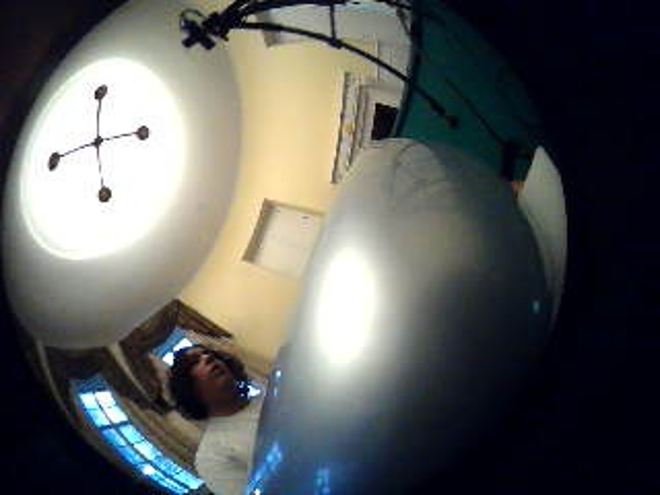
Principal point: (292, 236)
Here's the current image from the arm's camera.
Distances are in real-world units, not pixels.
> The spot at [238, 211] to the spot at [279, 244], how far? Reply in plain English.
Around 1.33m.
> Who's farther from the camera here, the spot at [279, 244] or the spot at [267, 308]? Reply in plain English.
The spot at [279, 244], I'd say.
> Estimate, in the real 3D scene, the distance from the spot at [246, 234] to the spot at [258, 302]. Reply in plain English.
~1.55m
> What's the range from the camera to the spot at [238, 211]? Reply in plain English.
Around 3.80m.
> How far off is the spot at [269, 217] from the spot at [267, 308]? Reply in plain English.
Looks like 2.15m.
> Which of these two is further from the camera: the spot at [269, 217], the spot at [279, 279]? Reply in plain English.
The spot at [269, 217] sits farther back.
